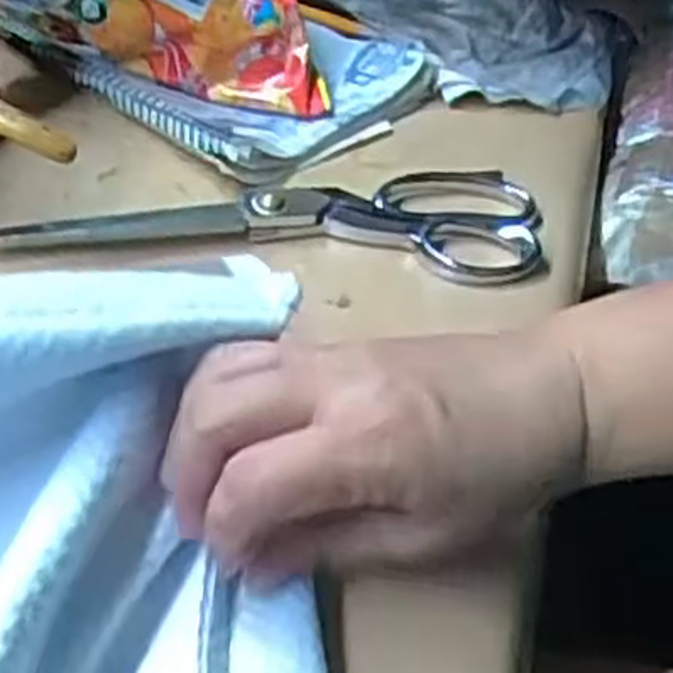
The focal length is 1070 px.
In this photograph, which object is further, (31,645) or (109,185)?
(109,185)

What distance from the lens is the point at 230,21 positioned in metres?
0.517

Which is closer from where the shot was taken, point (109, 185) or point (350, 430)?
point (350, 430)

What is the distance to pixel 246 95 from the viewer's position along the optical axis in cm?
53.4

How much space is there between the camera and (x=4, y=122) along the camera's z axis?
1.294ft

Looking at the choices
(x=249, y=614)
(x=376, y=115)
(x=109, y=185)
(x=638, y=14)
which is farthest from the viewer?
(x=638, y=14)

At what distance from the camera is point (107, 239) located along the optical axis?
0.446 metres

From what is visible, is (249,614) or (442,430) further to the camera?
(249,614)

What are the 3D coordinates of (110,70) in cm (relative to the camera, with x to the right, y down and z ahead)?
(-11.2, -13.2, 52.7)

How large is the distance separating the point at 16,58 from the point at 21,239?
6.65 inches

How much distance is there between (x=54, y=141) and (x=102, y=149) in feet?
0.378

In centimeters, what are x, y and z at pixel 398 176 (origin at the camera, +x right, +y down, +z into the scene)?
(2.9, -7.6, 51.3)

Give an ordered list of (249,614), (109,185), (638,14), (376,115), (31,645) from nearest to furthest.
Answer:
(31,645) < (249,614) < (109,185) < (376,115) < (638,14)

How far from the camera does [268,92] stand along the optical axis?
0.534m

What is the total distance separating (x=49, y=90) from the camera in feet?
1.775

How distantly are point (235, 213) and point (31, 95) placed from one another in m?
0.149

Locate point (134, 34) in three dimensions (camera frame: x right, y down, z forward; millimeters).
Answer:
(-98, -146, 518)

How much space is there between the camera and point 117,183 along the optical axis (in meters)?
0.496

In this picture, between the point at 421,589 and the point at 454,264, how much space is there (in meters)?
0.177

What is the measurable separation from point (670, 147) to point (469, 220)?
149 mm

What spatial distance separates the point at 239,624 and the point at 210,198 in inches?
9.23

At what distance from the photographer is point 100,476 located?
29.7cm

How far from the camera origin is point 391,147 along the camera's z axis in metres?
0.536
